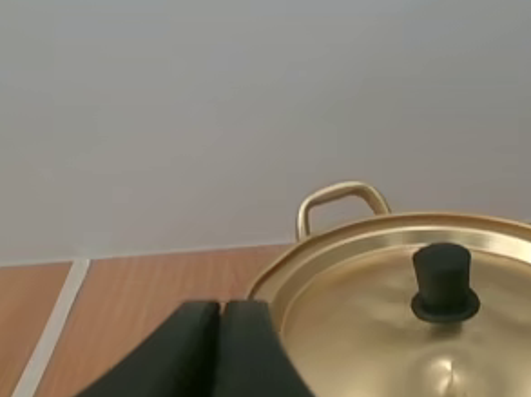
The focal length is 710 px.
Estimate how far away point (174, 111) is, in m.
0.469
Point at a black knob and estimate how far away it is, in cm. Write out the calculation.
Location: (444, 301)
Edge pixels: (445, 243), (445, 321)
Size in the image = 321 - 243 = 78 px
Real size ≈ 3.1 cm
Depth = focal length * real size / size in the image = 710 * 3.1 / 78 = 28.2 cm
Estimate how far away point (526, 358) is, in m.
0.265
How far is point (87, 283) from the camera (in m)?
0.482
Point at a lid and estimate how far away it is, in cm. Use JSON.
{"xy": [473, 343], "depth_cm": 27.1}
